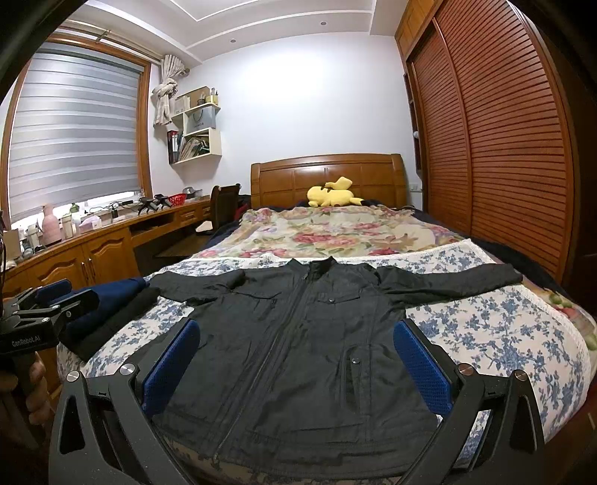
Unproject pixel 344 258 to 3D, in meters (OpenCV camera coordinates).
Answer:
(0.183, 0.014, 0.839)

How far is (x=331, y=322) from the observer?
46.3 cm

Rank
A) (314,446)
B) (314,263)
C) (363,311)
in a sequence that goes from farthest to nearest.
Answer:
1. (314,263)
2. (363,311)
3. (314,446)

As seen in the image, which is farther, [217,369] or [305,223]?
[305,223]

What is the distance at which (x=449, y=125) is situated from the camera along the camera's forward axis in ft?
3.136

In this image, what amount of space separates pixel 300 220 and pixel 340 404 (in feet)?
4.640

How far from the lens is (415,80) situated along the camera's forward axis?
1.208 m

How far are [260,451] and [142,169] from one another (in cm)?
217.7

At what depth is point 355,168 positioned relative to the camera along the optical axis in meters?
1.836

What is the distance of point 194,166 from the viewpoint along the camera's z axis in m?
2.142

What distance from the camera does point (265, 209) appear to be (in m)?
1.851

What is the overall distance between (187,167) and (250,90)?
103.2 cm

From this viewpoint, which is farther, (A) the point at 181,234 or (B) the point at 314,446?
(A) the point at 181,234

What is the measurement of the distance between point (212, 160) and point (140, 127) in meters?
0.845

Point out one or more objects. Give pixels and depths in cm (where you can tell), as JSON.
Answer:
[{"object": "blinds", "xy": [75, 131]}, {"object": "blue-flowered sheet", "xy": [496, 328]}, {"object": "wooden desk", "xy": [108, 239], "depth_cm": 99.8}]

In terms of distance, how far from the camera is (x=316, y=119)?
1832 millimetres

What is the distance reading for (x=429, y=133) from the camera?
1274mm

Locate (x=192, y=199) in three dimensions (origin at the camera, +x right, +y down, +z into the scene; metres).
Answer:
(-1.037, -0.565, 2.138)
